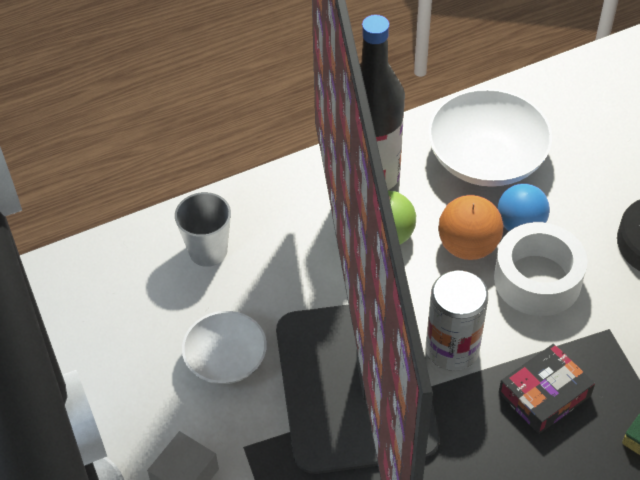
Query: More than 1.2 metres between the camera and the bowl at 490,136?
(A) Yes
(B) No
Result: (A) Yes
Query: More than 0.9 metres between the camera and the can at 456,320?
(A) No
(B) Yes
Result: (B) Yes
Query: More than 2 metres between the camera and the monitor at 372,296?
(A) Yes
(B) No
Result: (B) No
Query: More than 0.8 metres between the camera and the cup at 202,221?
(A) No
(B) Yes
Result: (B) Yes
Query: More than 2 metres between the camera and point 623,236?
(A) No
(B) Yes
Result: (A) No
